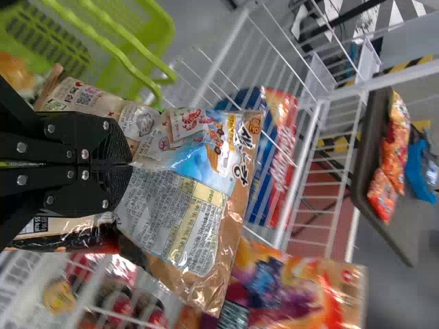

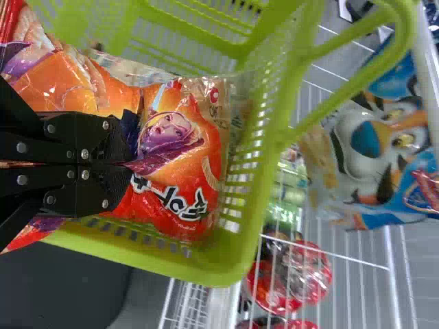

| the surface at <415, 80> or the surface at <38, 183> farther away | The surface at <415, 80>. |
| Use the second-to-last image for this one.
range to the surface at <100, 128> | 14.4 cm. |
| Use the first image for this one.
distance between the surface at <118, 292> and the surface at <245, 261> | 26.6 cm. |
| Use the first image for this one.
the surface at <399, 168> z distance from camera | 119.4 cm. |
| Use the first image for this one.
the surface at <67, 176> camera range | 11.9 cm. |
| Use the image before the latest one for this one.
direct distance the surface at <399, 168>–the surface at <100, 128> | 135.4 cm. |
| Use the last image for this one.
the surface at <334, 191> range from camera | 38.4 cm. |
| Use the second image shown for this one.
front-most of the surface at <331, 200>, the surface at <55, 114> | The surface at <55, 114>. |
